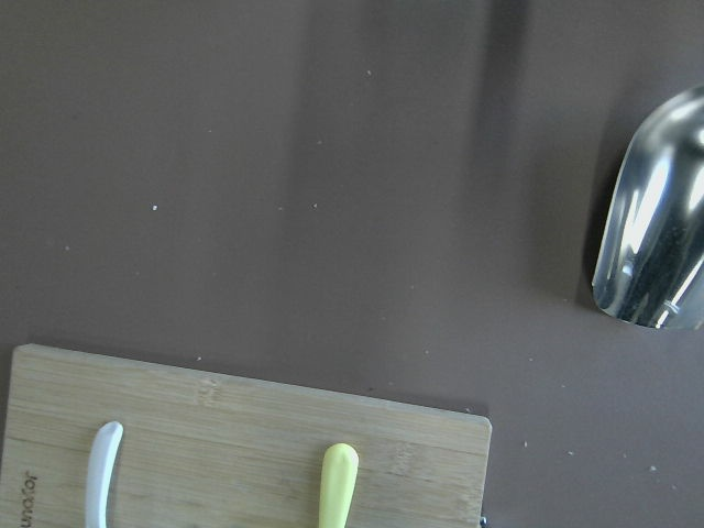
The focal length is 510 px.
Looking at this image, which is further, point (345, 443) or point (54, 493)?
point (54, 493)

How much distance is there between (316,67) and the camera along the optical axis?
1.129 ft

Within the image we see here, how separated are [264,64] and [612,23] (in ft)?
0.747

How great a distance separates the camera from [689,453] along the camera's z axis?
0.323 metres

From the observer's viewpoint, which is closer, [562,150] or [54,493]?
[562,150]

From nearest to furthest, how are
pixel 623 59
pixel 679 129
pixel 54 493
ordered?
pixel 679 129 < pixel 623 59 < pixel 54 493

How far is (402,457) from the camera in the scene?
32.6cm

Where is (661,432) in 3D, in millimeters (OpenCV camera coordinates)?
(197, 109, 325)

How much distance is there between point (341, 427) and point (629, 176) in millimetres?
232

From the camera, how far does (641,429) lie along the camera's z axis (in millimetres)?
326

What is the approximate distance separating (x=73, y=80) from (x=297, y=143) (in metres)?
0.170

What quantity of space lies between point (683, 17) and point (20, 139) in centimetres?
45.7

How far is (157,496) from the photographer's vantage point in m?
0.343

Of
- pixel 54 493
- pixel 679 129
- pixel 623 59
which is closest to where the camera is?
pixel 679 129

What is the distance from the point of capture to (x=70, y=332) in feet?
1.202

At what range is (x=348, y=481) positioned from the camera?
12.63 inches

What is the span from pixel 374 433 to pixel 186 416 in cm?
12.6

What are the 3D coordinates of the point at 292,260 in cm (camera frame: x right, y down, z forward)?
(-4.2, -0.2, 34.8)

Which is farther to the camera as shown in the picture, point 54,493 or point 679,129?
point 54,493

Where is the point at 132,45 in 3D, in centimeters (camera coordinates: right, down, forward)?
(-15.5, -15.3, 35.7)

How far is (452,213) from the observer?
33.6 cm

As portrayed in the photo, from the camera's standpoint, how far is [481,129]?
1.092 ft

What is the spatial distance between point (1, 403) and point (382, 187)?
0.319 metres
